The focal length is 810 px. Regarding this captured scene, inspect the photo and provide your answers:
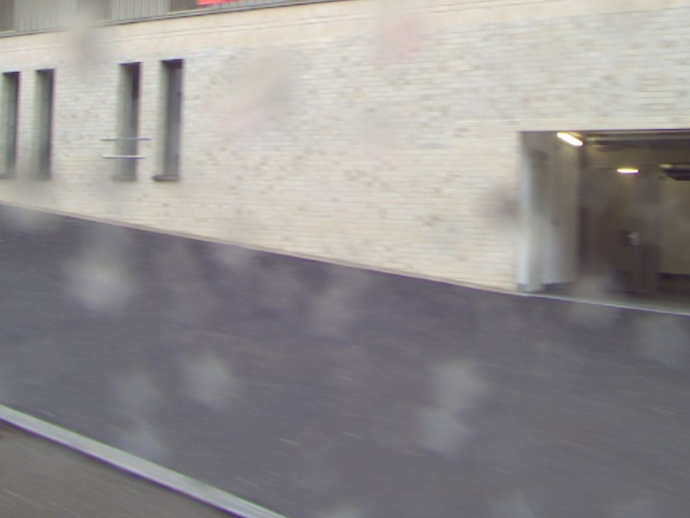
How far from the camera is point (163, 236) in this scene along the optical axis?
1422cm

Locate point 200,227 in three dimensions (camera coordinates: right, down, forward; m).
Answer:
(-2.62, -0.54, 14.48)

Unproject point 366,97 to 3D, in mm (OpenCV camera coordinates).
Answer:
(350, -2516, 12963)

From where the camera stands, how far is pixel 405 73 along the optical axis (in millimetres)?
12662

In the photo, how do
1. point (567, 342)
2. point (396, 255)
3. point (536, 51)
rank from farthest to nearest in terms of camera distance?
1. point (396, 255)
2. point (536, 51)
3. point (567, 342)

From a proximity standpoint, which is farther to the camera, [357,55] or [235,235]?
[235,235]

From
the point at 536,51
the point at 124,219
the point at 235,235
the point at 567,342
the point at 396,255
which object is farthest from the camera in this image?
the point at 124,219

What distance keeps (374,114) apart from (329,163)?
1102mm

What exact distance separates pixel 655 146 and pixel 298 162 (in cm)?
705

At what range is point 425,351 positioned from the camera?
773cm

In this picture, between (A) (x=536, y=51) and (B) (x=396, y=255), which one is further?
(B) (x=396, y=255)

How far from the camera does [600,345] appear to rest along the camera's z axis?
8.63 m

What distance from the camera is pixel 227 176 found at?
1417cm

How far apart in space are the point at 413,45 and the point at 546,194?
3325mm

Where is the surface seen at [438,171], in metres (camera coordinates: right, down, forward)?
(1.43, -1.30, 12.45)

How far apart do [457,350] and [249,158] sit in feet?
23.1

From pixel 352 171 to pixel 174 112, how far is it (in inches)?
169

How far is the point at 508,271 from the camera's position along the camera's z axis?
39.4ft

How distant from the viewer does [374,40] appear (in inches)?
508

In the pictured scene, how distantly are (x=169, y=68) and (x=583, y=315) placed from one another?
29.4ft

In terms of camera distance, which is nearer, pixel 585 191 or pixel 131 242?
pixel 131 242

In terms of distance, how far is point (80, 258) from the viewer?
36.9 ft

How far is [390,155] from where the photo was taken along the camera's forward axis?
1281 cm
